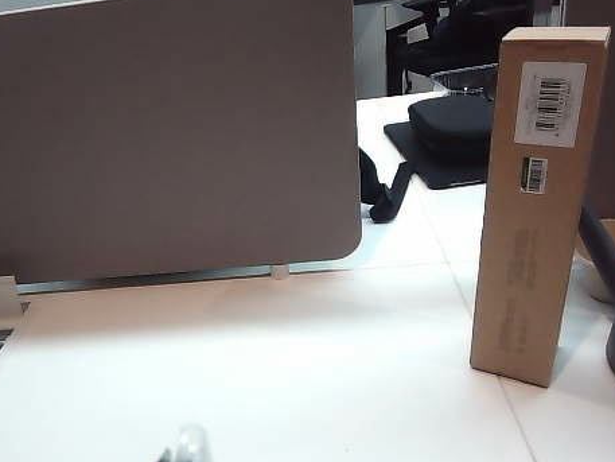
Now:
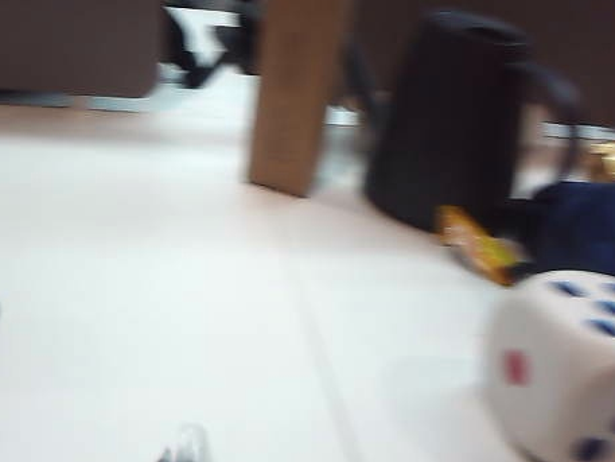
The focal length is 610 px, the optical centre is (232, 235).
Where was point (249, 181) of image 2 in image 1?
[476, 366]
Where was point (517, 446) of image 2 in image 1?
out of view
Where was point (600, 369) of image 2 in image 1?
out of view
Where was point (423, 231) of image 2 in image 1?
out of view
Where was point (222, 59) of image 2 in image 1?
[409, 173]
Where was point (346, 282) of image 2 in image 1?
out of view
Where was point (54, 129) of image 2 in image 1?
[262, 306]
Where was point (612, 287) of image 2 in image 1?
out of view
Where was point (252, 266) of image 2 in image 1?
out of view
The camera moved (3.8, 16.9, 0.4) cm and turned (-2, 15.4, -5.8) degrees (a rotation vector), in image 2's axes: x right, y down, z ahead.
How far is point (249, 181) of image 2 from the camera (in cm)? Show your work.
In image 1: (476, 366)
Lens distortion: small
With the camera's turn undone = (476, 366) rotated by (2, -15.4, 5.8) degrees = (288, 351)
Shift in y = 351 - 181 = 170 px
Pixels from centre = 351 - 235 = 116 px
Depth = (focal length × move down - pixels from centre × move ahead) / shift = (610 × 16.9 - 116 × 0.4) / 170 = (10309 - 46.4) / 170 = 10262.6 / 170 = 60.4 cm
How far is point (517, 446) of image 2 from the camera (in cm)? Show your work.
In image 1: out of view, so can't triangulate
Depth by eye ≈ 33.5 cm
